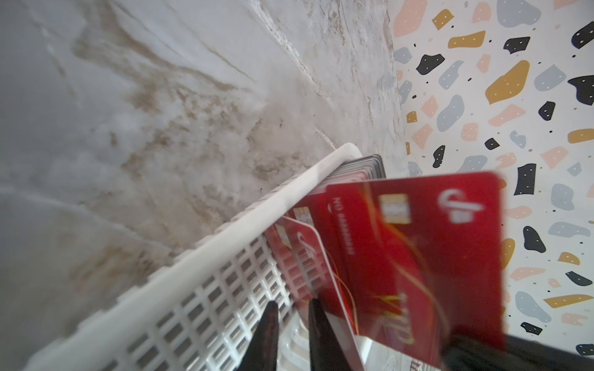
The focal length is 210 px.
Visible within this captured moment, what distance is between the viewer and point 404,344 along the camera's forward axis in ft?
0.309

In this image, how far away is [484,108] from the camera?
1.224 ft

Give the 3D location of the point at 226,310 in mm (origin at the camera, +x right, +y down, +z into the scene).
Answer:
(-31, 52, 98)

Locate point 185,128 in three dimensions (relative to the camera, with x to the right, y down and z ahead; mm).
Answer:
(-47, -26, 91)

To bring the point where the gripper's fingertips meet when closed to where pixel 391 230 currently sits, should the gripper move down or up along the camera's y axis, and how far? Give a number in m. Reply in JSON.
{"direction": "up", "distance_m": 0.037}

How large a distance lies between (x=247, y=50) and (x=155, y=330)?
134mm

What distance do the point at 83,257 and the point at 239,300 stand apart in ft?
0.204

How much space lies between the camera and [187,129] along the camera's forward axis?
92 millimetres

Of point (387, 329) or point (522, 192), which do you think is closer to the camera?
point (387, 329)

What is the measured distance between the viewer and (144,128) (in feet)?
0.262

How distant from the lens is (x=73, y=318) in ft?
0.205

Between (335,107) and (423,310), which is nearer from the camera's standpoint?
(423,310)

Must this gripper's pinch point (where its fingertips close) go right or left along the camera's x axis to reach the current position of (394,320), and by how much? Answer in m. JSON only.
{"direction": "right", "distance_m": 0.045}

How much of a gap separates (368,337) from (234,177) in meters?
0.104

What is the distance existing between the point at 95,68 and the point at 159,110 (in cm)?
2.0

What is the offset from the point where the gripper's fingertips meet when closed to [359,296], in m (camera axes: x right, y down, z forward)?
(0.031, -0.004, 0.005)

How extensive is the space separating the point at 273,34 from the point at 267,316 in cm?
15.4

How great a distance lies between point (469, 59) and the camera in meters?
0.367

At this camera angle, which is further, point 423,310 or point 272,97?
point 272,97

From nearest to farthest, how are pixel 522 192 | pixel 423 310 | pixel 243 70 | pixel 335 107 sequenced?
1. pixel 423 310
2. pixel 243 70
3. pixel 335 107
4. pixel 522 192

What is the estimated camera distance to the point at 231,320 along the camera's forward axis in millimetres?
99

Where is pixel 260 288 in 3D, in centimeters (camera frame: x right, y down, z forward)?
(-1.8, 4.9, 11.4)

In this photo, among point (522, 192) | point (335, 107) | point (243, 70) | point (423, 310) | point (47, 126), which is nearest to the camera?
point (47, 126)

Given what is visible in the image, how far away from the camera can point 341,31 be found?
214 millimetres

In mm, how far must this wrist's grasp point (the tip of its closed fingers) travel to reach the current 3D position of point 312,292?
13

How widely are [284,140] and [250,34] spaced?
0.197 feet

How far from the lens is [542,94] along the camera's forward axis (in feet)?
1.085
